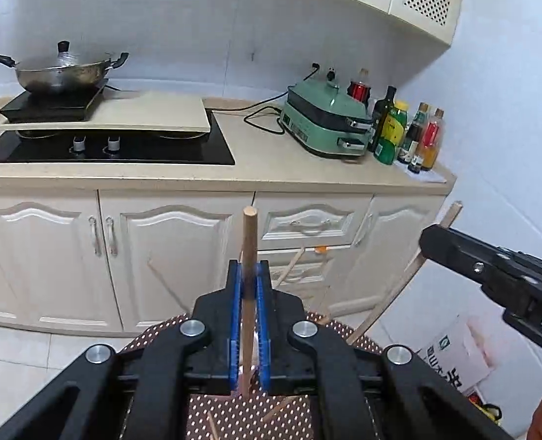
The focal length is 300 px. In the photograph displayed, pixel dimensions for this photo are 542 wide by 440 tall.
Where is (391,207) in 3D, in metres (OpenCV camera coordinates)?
(0.421, -0.038, 1.001)

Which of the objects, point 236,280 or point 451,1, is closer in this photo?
point 236,280

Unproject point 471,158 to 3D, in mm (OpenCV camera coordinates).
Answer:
(770, -213, 960)

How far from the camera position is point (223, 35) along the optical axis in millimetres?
993

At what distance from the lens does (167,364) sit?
0.065 metres

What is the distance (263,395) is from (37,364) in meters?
1.033

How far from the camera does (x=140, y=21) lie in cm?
85.8

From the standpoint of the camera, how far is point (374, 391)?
0.065 m

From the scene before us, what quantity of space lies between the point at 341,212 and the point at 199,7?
89.4 cm

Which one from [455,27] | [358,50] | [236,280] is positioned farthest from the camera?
[358,50]

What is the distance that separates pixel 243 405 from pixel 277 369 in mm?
401

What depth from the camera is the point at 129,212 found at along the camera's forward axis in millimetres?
708

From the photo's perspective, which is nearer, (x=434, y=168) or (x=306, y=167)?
(x=306, y=167)

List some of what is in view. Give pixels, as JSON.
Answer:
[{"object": "round wooden chopstick", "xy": [249, 235]}]

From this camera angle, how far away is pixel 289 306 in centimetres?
9.5

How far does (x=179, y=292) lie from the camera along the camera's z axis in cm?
95.4

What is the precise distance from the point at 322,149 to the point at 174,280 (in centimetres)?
62.4

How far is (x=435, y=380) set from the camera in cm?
5.7
